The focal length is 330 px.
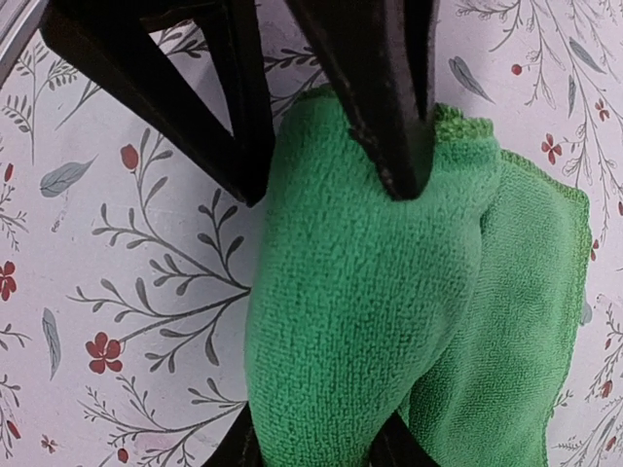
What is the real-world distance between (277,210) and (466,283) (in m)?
0.045

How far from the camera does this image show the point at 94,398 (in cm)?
10.5

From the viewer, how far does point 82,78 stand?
111 mm

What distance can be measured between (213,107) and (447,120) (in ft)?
0.275

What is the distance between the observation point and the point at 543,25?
0.132 m

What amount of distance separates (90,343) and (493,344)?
156mm

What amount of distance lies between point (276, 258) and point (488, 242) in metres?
0.081

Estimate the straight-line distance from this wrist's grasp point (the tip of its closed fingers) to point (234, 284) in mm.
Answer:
48

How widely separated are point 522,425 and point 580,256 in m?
0.079

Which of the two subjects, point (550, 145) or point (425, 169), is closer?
point (425, 169)

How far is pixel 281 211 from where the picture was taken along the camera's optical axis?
0.229 feet

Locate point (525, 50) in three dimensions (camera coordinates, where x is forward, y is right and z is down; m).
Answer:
(0.129, 0.109, -0.093)

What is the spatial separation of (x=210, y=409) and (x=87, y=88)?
14.2 cm

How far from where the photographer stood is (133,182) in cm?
11.1

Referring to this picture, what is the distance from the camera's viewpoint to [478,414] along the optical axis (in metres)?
0.104

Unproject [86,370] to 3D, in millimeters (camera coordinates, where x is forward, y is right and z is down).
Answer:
(105, -93, 57)

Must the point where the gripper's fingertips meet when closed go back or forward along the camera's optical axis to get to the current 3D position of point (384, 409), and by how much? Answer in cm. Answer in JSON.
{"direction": "back", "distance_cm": 3.1}

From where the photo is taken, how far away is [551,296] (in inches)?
4.36

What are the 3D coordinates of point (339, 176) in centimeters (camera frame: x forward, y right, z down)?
(6.7, 0.5, -1.1)

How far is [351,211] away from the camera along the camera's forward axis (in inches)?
2.57

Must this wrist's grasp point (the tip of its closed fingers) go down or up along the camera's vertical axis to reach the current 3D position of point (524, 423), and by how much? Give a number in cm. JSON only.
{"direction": "down", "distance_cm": 2.9}

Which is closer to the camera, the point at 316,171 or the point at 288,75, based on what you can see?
the point at 316,171

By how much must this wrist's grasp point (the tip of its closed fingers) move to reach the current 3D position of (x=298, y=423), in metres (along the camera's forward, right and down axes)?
(-0.033, -0.004, -0.013)

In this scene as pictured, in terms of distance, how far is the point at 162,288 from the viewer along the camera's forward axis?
0.110 m

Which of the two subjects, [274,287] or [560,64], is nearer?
[274,287]
